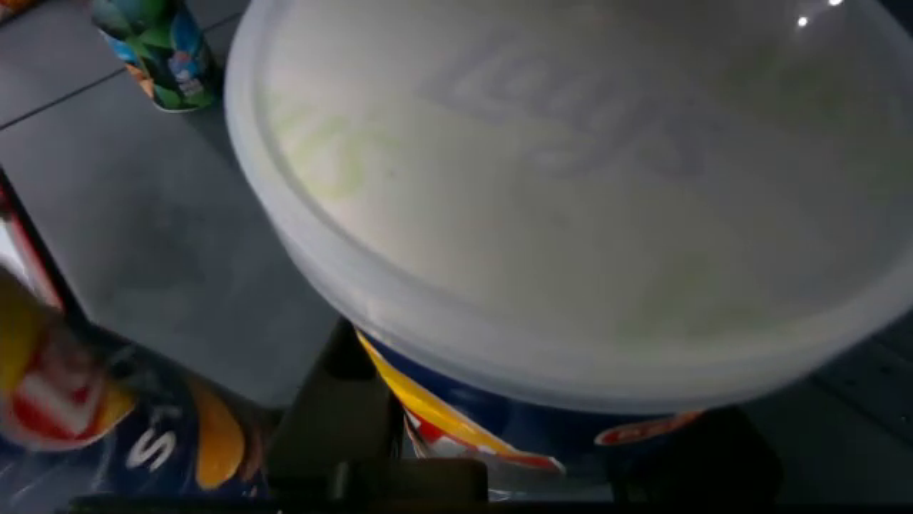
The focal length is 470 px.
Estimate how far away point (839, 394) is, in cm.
25.4
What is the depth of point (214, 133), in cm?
39.4
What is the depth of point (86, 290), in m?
0.313
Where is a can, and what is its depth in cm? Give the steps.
Position in the image: (147, 27)
Edges: (127, 68), (196, 24)
Apparent size = √((196 - 127)² + (68 - 24)²) = 82 px
Real size ≈ 6.4 cm
Distance from the camera = focal length × real size / apparent size = 470 × 6.4 / 82 = 36.7 cm
